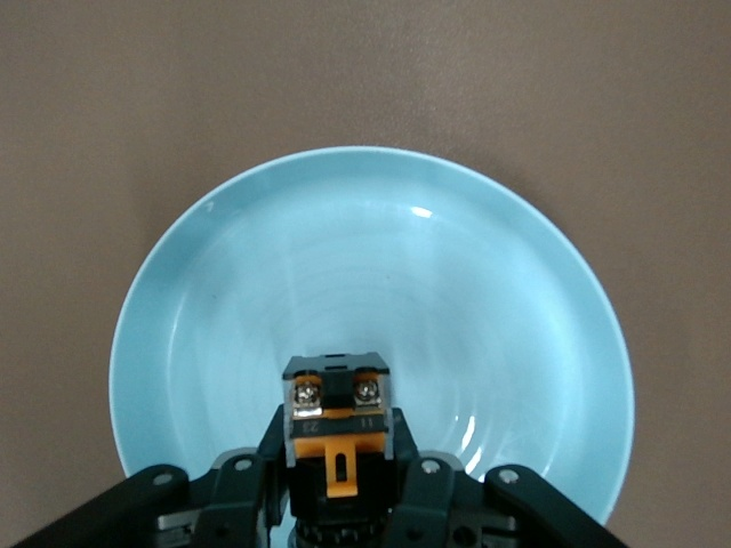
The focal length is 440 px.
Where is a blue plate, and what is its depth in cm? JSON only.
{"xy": [396, 254], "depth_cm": 16.2}
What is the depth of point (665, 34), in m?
0.15
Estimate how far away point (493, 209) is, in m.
0.15
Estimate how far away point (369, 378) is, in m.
0.12
